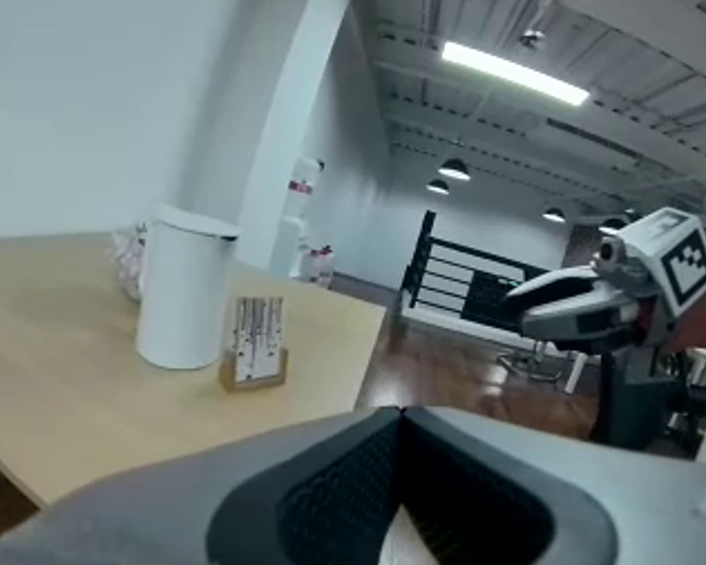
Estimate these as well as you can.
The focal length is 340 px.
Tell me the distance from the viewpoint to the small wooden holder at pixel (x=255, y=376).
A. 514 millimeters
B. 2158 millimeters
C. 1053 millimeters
A.
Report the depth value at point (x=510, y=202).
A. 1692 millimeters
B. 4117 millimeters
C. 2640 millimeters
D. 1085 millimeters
B.
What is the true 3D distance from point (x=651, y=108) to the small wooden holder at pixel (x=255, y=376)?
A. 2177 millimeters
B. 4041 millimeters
B.
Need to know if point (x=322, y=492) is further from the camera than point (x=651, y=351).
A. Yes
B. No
B.
